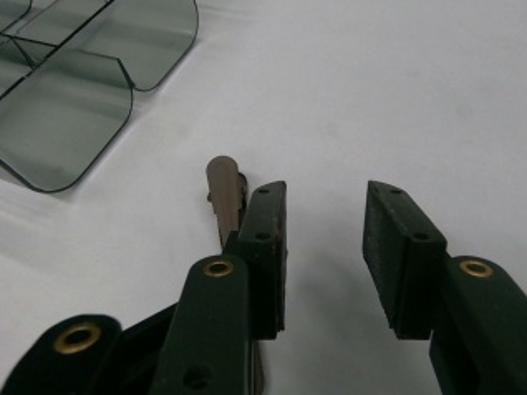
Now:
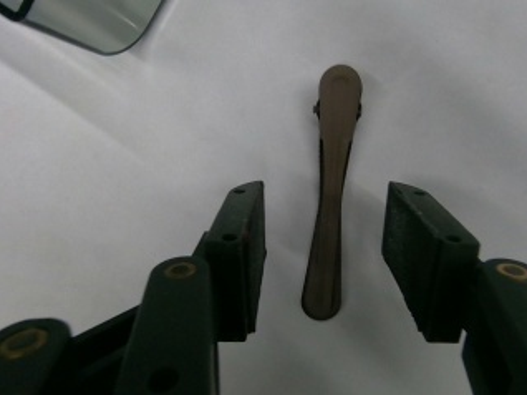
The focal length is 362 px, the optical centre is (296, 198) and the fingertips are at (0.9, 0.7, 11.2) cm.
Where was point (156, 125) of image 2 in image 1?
[73, 247]
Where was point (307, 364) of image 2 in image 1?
out of view
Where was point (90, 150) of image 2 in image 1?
[0, 283]
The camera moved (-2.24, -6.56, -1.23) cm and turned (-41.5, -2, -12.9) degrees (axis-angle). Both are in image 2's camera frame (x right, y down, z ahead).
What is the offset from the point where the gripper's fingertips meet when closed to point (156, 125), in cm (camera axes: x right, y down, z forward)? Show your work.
In image 1: (73, 247)
Lens distortion: small
Corrected for the turn = (73, 247) rotated by (41.5, 2, 12.9) degrees = (65, -109)
Disparity in y = -109 - 125 = -234 px
Pixels from centre = -109 - 198 = -307 px
Depth = (focal length · move down - pixels from centre · move ahead) / disparity = (362 · (-6.56) - (-307) · (-1.23)) / (-234) = (-2374.72 - 377.61) / (-234) = -2752.33 / (-234) = 11.8 cm
Right of the camera = (x - centre x) · depth / focal length = (156 - 296) · 11.8 / 362 = -4.6 cm
Down from the camera = (y - centre y) · depth / focal length = (125 - 198) · 11.8 / 362 = -2.4 cm
From the fingertips = (right, down, depth) - fingertips = (-4.6, -2.4, 11.8) - (0.9, 0.7, 11.2) = (-5.5, -3.1, 0.6) cm
Between the fingers? no
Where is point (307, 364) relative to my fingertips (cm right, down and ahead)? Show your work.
In image 1: out of view, so can't triangulate
Estimated depth ≈ 12.8 cm
Right of the camera = (x - centre x) · depth / focal length = (307 - 296) · 12.8 / 362 = 0.4 cm
Down from the camera = (y - centre y) · depth / focal length = (364 - 198) · 12.8 / 362 = 5.9 cm
From the fingertips = (right, down, depth) - fingertips = (0.4, 5.9, 12.8) - (0.9, 0.7, 11.2) = (-0.5, 5.2, 1.6) cm
Between the fingers? no
